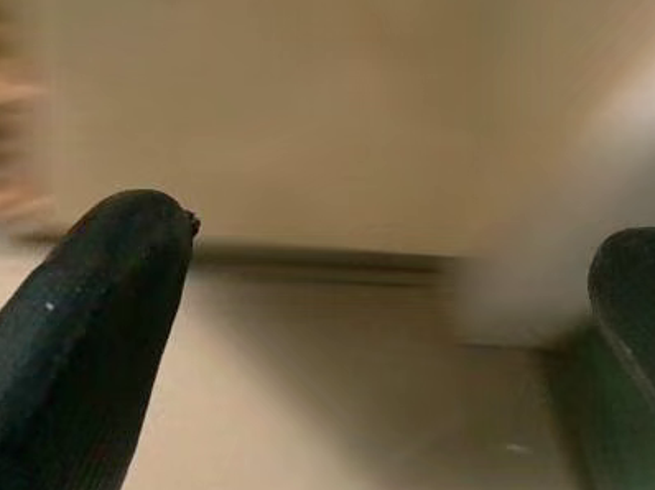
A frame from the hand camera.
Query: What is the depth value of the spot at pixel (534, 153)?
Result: The estimated depth of the spot at pixel (534, 153) from the camera is 74.2 centimeters.
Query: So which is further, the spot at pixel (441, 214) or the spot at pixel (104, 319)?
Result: Of the spot at pixel (441, 214) and the spot at pixel (104, 319), the more remote from the camera is the spot at pixel (441, 214).
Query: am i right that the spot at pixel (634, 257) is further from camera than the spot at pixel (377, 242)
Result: Nope.
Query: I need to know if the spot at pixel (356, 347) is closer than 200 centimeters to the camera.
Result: Yep.
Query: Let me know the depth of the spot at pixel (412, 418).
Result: Seen from the camera, the spot at pixel (412, 418) lies at a depth of 87.3 centimeters.
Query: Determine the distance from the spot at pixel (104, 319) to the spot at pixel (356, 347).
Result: The real-world distance between the spot at pixel (104, 319) and the spot at pixel (356, 347) is approximately 83.4 centimeters.
